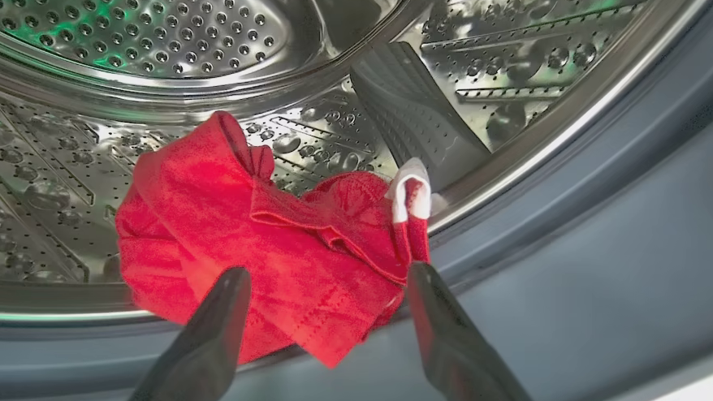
<question>Report the point-to-point distance between the grey gasket at pixel [635, 247] and the red garment at pixel [277, 247].
(A) 3.3 cm (B) 12.6 cm (C) 6.5 cm (D) 24.6 cm</question>
<answer>(B) 12.6 cm</answer>
<question>How far away from the viewer does the grey gasket at pixel [635, 247] sit?
(A) 4.1 cm (B) 2.2 cm (C) 7.4 cm (D) 13.7 cm</question>
<answer>(D) 13.7 cm</answer>
<question>pixel [667, 104] further than 20 cm from cam
(A) Yes (B) No</question>
<answer>(B) No</answer>
<question>Find how much deeper pixel [503, 170] is than the red garment at pixel [277, 247] in this image.
(A) 3.8 cm (B) 1.8 cm</question>
<answer>(A) 3.8 cm</answer>
